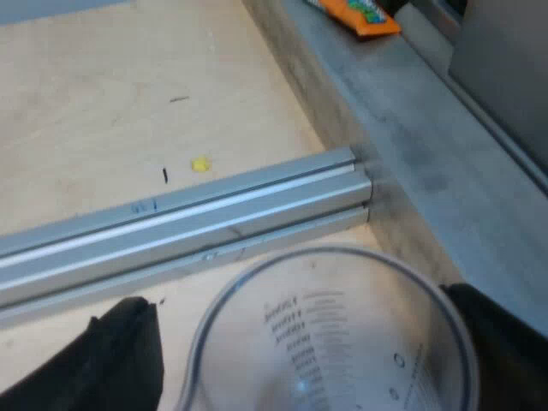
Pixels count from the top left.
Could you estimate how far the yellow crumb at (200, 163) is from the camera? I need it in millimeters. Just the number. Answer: 297
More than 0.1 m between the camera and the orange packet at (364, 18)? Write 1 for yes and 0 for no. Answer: 1
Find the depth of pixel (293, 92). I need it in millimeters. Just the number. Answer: 336
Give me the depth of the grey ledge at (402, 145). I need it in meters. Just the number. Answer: 0.226
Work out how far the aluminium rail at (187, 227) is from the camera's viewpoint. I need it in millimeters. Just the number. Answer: 231
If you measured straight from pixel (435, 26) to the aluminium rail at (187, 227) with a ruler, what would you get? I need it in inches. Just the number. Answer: 6.5
